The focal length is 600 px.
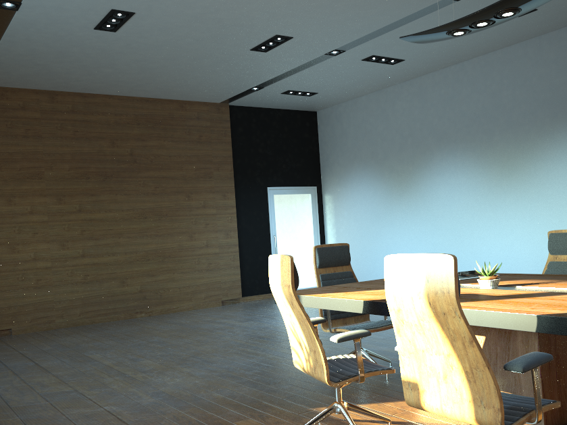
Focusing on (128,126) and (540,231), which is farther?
(128,126)

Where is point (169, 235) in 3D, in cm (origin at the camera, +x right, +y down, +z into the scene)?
(-198, 40, 1034)

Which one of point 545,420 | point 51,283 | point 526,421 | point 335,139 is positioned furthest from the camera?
point 335,139

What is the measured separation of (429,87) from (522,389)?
7242 millimetres

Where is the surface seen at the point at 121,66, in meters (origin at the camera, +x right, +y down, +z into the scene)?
(-2.26, -2.03, 8.41)

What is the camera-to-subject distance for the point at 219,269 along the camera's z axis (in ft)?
35.6

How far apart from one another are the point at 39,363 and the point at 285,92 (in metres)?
6.22

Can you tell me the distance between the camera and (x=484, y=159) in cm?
914

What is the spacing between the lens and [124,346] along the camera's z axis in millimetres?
7216

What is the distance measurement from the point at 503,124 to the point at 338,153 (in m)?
3.75

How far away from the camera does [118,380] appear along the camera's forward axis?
214 inches

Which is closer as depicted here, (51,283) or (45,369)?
(45,369)

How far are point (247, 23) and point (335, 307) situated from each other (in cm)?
431

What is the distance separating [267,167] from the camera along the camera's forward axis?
11713mm

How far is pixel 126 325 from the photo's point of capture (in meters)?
9.08

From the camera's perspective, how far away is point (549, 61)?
824cm

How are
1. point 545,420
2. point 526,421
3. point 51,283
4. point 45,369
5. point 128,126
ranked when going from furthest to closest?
point 128,126 > point 51,283 > point 45,369 > point 545,420 > point 526,421

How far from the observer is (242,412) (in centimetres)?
417

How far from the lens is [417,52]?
8.74 metres

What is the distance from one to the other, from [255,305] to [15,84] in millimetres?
5225

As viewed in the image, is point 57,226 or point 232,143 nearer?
point 57,226

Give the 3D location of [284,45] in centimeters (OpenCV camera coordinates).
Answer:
(1, -219, 799)

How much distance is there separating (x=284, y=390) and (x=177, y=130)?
6.78 m
